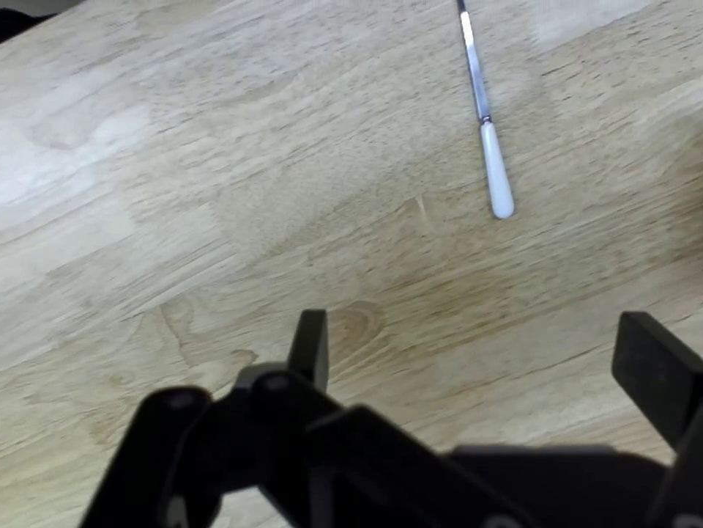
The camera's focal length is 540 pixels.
Depth reading at the wood tabletop at (144, 242)? Measure in metres. Just the number.
=> 0.372
Report the depth value at the point at (400, 392). Measure in metres. Just the number.
=> 0.389
Checking: how far is the point at (652, 325) from my camera right now? Measure in metres. Just the number.
=> 0.141
The point at (284, 124) is less than 0.8 m from camera, true?
=> yes
How far is the point at (498, 301) from where the picture was taken? Measure in metres. Just the number.
=> 0.367
how far away is the point at (499, 93) from the camera in this shot
Measure in metres. Just the number.
=> 0.333
